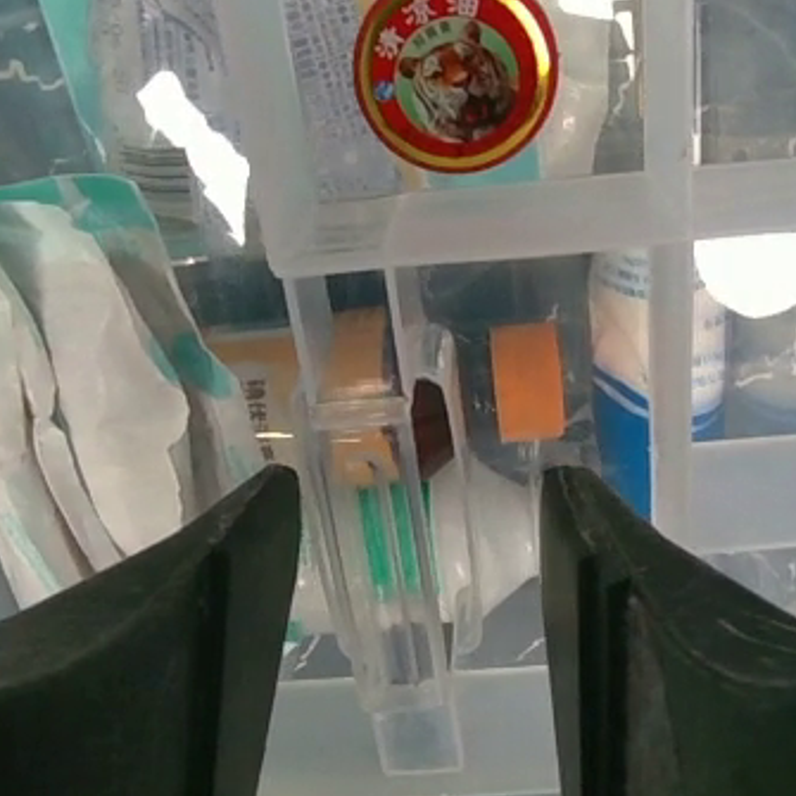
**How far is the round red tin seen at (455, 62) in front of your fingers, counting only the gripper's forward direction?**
I'd say 0.020 m.

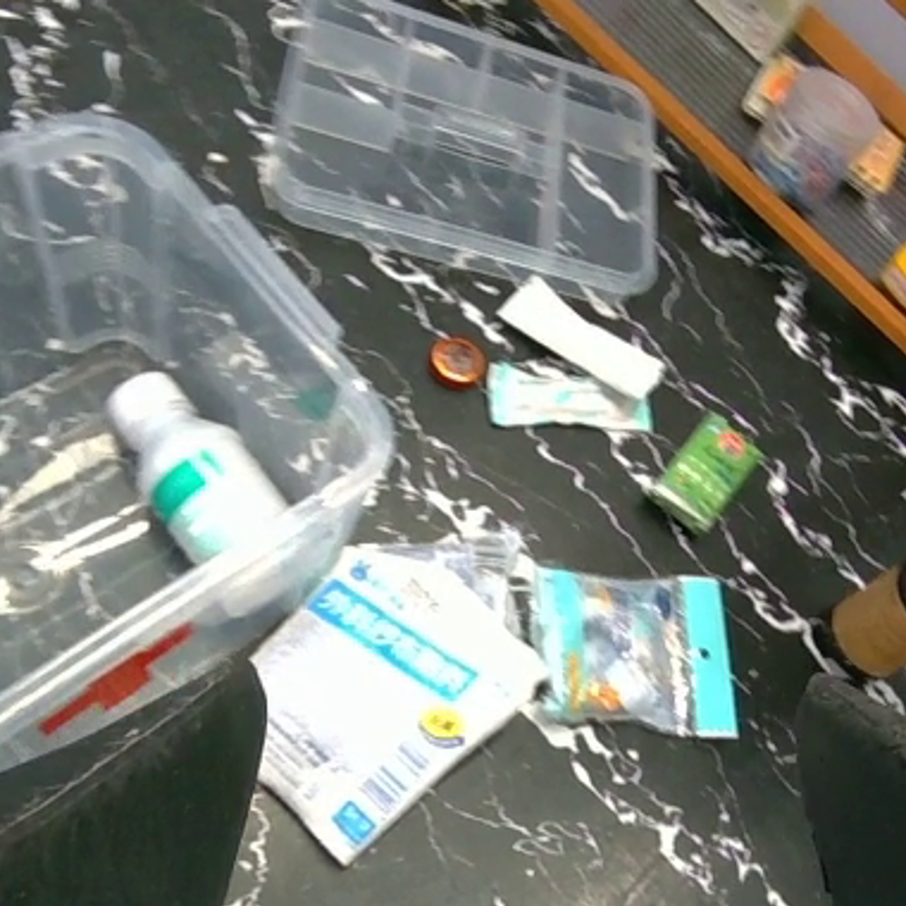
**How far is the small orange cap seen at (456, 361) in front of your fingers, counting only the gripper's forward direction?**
I'd say 0.299 m.

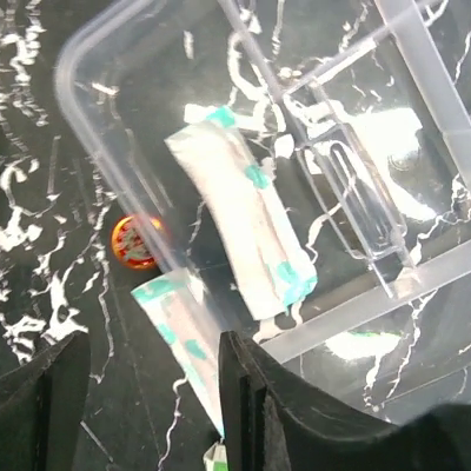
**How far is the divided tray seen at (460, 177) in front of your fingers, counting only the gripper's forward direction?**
I'd say 0.066 m.

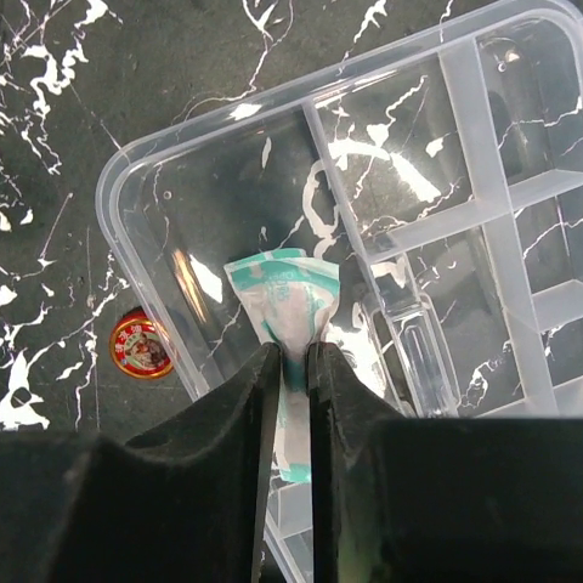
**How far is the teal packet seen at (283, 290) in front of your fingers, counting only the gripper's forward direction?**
I'd say 0.012 m.

